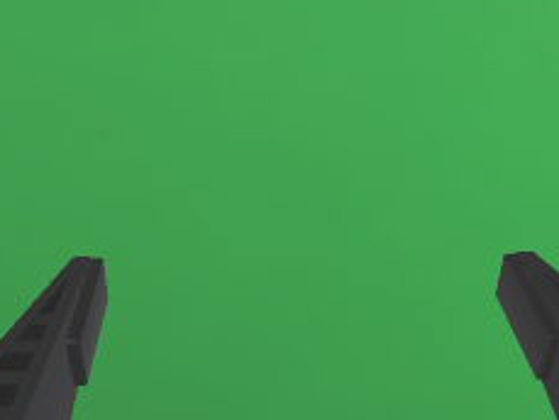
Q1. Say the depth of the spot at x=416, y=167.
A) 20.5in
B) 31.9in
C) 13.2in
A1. C)

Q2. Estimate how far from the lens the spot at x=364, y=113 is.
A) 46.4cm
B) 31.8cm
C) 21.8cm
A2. B)

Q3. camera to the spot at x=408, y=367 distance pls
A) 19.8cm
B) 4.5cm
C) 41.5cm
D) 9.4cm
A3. C)

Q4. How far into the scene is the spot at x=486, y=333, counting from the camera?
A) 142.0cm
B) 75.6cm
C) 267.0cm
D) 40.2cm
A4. D)

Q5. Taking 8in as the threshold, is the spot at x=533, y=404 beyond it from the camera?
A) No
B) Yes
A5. B)

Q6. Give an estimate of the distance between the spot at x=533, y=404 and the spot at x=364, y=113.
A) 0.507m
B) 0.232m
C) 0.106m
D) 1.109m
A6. B)

